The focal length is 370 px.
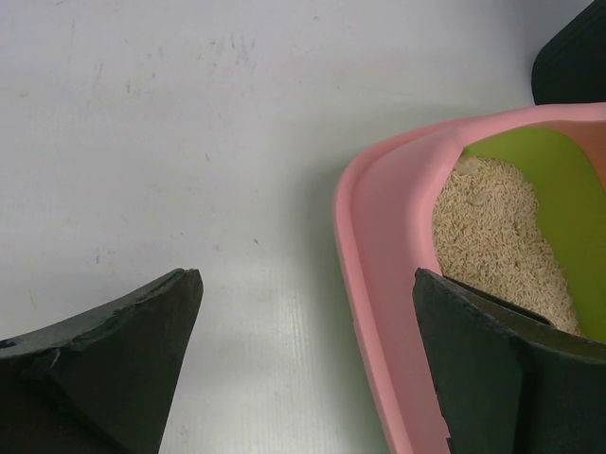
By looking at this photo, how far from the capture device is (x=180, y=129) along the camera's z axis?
1.115 ft

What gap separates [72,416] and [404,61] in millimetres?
442

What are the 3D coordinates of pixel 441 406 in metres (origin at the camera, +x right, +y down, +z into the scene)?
(0.044, 0.056, 0.117)

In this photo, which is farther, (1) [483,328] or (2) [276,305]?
(2) [276,305]

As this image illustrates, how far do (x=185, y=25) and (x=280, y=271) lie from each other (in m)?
0.259

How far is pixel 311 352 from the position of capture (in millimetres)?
327

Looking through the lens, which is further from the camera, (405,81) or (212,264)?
(405,81)

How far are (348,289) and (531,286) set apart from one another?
0.219m

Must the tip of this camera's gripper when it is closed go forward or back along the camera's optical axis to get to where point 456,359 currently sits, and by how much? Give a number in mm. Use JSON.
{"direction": "back", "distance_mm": 45}

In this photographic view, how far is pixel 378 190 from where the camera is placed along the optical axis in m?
0.250

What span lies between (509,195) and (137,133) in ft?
1.215

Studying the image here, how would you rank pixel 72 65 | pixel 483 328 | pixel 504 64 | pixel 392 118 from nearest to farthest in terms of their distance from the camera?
pixel 483 328 < pixel 72 65 < pixel 392 118 < pixel 504 64

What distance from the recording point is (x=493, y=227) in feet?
1.244

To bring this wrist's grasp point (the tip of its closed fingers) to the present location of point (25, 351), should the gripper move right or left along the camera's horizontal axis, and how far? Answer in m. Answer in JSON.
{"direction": "left", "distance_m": 0.050}

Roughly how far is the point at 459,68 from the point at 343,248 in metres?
0.303

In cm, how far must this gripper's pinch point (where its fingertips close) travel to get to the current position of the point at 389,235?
10.3

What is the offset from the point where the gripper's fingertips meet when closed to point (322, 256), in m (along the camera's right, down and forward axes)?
(0.018, 0.006, 0.198)

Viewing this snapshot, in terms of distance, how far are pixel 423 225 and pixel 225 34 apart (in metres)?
0.288

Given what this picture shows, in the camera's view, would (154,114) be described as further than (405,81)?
No

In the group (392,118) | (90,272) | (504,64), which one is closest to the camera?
(90,272)

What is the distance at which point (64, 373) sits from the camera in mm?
69

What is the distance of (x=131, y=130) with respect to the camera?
32.9cm

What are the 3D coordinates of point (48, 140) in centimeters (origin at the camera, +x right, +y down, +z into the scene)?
(-21.6, -7.7, 31.1)

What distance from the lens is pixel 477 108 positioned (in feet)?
1.400

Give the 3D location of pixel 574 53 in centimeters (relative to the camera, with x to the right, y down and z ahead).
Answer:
(29.8, -19.5, 40.4)

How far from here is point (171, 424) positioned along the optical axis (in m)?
0.292

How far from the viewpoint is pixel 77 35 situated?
0.335 m
